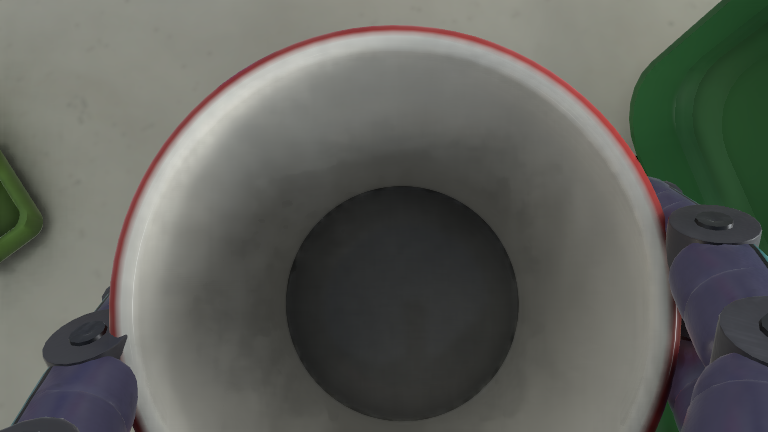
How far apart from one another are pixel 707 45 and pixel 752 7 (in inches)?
0.80

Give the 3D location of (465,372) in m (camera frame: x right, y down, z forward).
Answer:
(0.023, 0.045, 0.161)

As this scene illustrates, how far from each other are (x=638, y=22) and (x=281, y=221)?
0.227 metres

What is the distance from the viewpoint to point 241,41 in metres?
0.292

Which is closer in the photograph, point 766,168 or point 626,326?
point 626,326

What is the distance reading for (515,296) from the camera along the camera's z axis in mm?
163

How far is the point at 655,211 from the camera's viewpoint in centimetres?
7.7

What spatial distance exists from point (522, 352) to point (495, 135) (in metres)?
0.065

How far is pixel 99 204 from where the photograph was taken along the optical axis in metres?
0.276

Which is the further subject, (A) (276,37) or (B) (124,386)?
(A) (276,37)

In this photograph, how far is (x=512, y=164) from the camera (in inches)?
4.46

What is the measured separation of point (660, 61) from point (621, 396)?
0.153 meters

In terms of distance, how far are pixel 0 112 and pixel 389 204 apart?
0.790 ft

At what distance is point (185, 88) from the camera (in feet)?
0.943

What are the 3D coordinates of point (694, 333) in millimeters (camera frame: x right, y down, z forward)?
(35, 13, 63)

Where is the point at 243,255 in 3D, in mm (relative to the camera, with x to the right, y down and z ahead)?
(-31, 9, 124)

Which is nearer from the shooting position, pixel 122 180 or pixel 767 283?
pixel 767 283

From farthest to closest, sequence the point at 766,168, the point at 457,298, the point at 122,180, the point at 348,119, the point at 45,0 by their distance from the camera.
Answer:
the point at 45,0 > the point at 122,180 > the point at 766,168 > the point at 457,298 > the point at 348,119

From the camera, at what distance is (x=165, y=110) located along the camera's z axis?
28.5cm

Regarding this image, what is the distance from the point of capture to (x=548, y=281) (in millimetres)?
129

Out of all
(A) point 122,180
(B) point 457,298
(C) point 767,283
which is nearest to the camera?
(C) point 767,283

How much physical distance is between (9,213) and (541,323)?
0.866 feet

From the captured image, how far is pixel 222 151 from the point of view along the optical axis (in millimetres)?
92
